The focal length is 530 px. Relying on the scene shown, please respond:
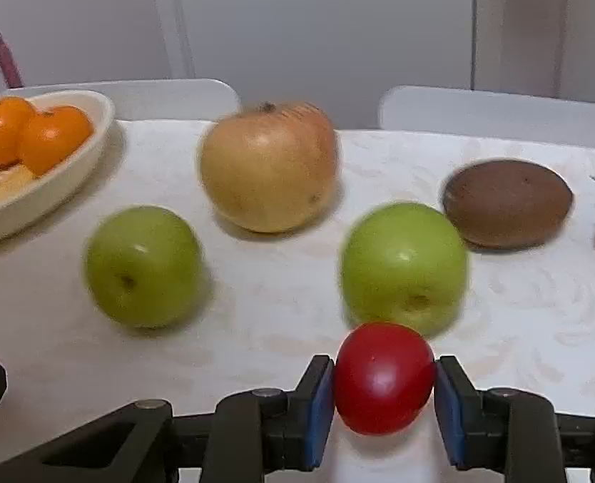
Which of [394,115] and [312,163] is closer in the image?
[312,163]

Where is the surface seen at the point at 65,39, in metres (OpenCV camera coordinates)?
(-0.540, -0.448, 1.065)

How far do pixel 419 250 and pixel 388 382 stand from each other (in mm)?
70

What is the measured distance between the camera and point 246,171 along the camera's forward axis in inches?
9.87

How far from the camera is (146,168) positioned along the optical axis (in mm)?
364

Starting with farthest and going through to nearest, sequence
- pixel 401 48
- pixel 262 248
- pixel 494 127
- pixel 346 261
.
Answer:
pixel 401 48
pixel 494 127
pixel 262 248
pixel 346 261

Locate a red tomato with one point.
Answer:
[384, 377]

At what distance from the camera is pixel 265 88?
1391 mm

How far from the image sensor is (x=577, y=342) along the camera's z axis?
19.6 centimetres

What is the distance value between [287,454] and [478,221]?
16.9cm

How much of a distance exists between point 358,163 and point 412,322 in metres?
0.152

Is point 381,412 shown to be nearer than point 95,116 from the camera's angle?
Yes

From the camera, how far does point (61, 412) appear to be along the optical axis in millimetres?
205

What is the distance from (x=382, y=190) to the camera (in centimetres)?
30.1

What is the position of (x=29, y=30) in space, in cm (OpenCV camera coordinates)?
(-58.1, -43.6, 95.9)

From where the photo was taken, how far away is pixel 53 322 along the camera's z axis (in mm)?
253

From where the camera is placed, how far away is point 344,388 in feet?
0.443

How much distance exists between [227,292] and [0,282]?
15.1cm
